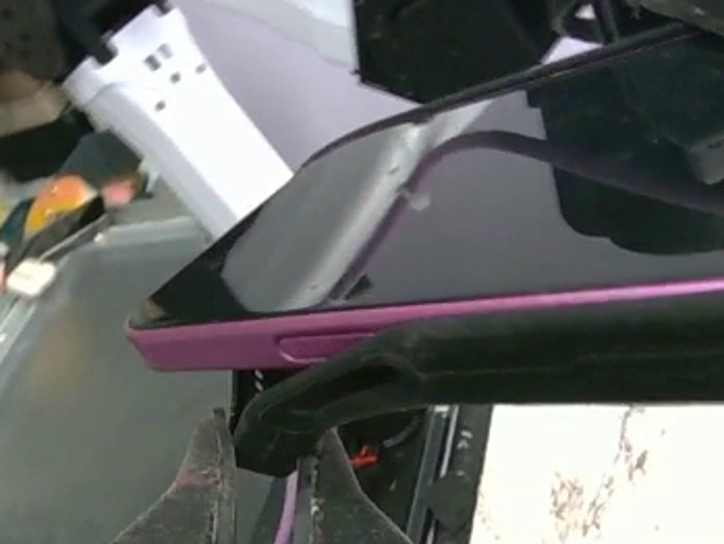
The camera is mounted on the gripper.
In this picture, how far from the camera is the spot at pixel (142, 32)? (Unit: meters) 0.435 m
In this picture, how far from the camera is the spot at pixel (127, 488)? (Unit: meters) 0.644 m
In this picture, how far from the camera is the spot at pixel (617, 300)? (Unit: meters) 0.076 m
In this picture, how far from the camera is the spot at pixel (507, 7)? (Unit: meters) 0.254 m
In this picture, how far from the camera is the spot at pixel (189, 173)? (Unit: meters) 0.457 m
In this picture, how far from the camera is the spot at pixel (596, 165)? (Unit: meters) 0.101 m
